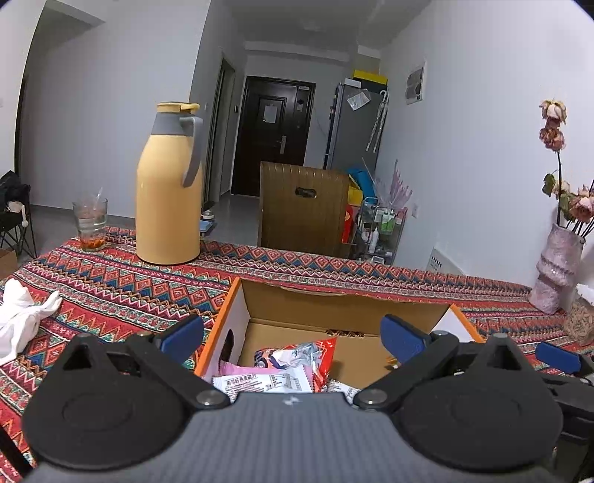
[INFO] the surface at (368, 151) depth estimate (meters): 2.8
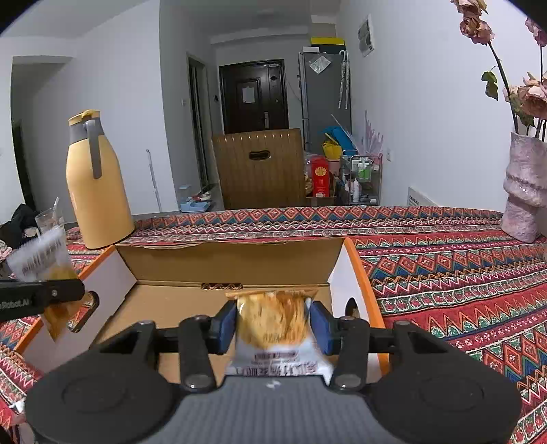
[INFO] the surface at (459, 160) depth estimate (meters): 0.8
